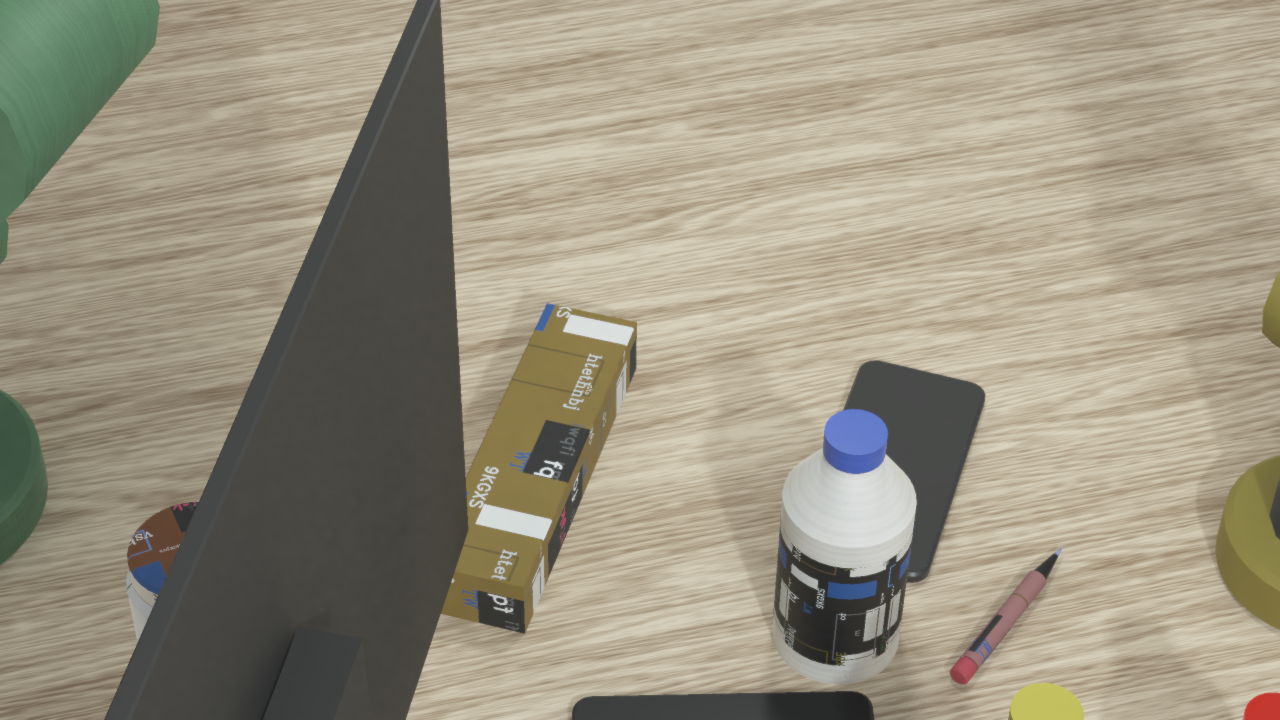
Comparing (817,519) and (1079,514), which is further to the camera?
(1079,514)

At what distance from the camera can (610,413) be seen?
1.414 metres

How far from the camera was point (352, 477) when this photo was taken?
102.0 cm

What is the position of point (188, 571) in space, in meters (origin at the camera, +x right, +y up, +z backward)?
(-0.144, -0.068, -0.825)

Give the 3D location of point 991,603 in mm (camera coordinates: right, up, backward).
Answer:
(183, -126, -1340)

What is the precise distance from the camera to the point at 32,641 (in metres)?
1.314

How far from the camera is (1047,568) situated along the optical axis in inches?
52.99

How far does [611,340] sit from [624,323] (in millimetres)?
15

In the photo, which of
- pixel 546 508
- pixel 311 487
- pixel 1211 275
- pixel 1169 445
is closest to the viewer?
pixel 311 487

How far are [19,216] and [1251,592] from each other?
2.458 ft

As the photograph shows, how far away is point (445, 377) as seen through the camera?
1168mm

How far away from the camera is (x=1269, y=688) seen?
4.272 ft

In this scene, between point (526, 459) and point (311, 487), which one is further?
point (526, 459)

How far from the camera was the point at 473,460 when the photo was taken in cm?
140.8

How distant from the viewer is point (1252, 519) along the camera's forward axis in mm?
1336

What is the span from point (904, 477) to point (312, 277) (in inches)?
16.39

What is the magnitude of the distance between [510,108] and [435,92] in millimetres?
562

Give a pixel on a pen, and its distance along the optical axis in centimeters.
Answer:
[1002, 621], 131.7 centimeters
